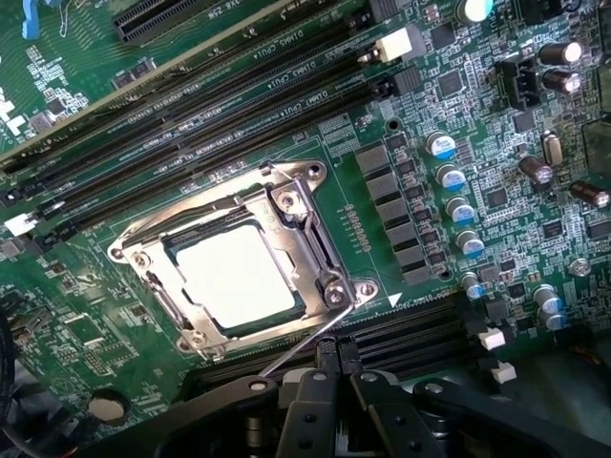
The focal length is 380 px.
**Question:** The spot at pixel (205, 335) closer than 8 centimetres to the lens? Return a boolean.
**Answer:** false

**Question:** Does the spot at pixel (458, 108) appear closer to the camera than the spot at pixel (28, 373) in this picture? Return a boolean.
**Answer:** true

**Question:** closer to camera: the spot at pixel (200, 113) or the spot at pixel (492, 323)?
**Answer:** the spot at pixel (200, 113)

